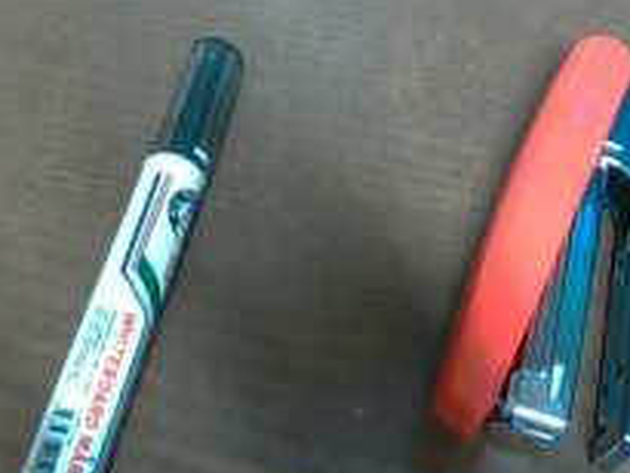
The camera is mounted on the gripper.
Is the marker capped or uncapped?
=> It's capped.
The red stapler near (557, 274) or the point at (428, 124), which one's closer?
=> red stapler near (557, 274)
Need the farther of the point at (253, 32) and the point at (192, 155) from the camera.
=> point at (253, 32)
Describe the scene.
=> A whiteboard marker with a dark cap and a white printed barrel lies on the left of a brown surface. On the right is a stapler with a red top and metal parts, partly cut off by the edge of the photo.
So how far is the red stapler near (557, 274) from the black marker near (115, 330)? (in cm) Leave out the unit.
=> 9.6
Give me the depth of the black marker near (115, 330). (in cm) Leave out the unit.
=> 20.6
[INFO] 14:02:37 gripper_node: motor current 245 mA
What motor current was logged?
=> 245 mA
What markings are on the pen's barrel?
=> The white barrel has red lettering, blue and red stripes, a green band and a barcode.
